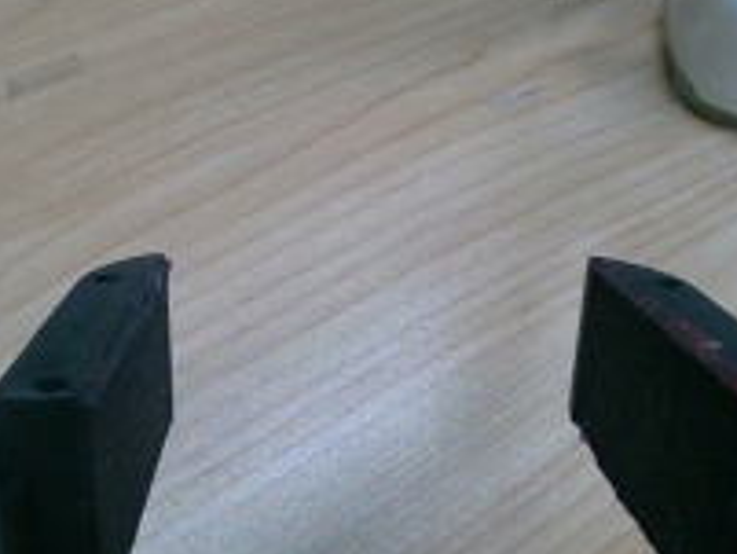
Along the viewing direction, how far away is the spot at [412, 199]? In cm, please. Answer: 19 centimetres
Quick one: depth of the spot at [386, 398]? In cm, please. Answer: 15 centimetres
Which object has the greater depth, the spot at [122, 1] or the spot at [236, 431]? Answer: the spot at [122, 1]
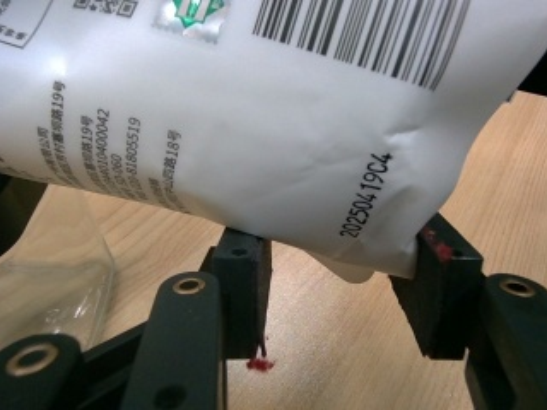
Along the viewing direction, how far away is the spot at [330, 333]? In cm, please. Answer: 15 centimetres
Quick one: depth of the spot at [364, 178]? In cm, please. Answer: 6 centimetres
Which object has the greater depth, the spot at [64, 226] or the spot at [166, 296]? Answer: the spot at [64, 226]
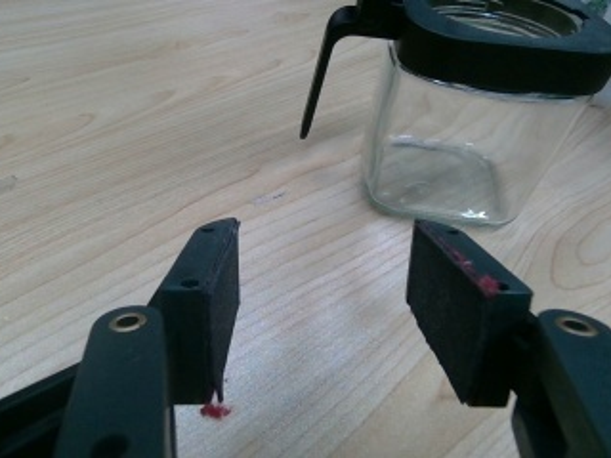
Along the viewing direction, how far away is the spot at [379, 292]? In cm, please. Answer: 16 centimetres
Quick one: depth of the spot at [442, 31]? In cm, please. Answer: 13 centimetres
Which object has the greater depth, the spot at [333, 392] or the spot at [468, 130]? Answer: the spot at [468, 130]
